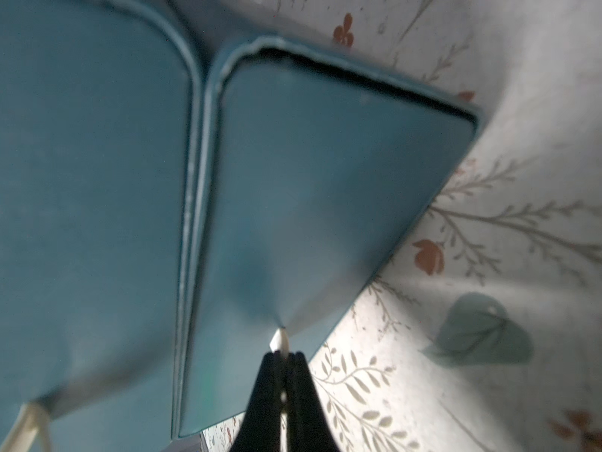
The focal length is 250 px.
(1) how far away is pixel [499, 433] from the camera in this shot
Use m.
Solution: 0.076 metres
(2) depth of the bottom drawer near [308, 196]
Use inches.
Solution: 2.2 inches
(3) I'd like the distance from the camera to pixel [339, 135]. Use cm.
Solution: 4.9 centimetres
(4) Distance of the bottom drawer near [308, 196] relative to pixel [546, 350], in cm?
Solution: 6.9 centimetres
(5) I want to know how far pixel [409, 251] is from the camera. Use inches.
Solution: 3.8 inches
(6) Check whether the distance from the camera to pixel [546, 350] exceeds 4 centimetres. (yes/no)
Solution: yes
